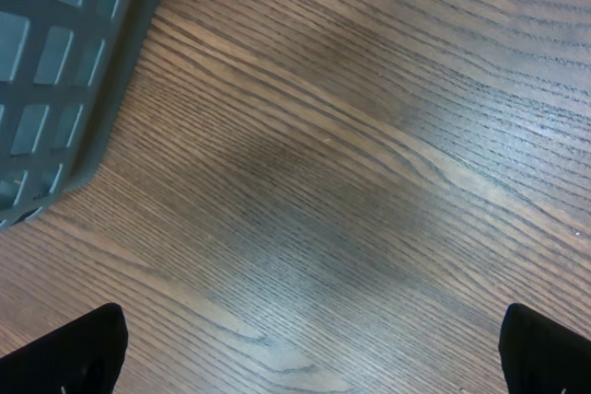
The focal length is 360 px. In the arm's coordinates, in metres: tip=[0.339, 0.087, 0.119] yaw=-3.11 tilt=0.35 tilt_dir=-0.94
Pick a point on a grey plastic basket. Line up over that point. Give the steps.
Grey plastic basket: pixel (11, 169)
Where the gripper would land: (348, 218)
Gap right in the image ≈ -0.153 m
Gap up in the image ≈ 0.034 m
Image right, in the arm's axes = (cos(yaw), sin(yaw)) = (cos(-3.11), sin(-3.11)) = (-1.000, -0.032)
Image up, in the arm's axes = (-sin(yaw), cos(yaw)) = (0.032, -1.000)
Move = gap right × image right + gap up × image up = -0.153 × (-1.000, -0.032) + 0.034 × (0.032, -1.000) = (0.154, -0.029) m
Goal = tip + move = (0.339, 0.087) + (0.154, -0.029) = (0.493, 0.058) m
Length of the move = √(0.154² + (-0.029)²) = 0.157 m
Already lined up (within 0.02 m)? 0.157 ≥ 0.02, so no
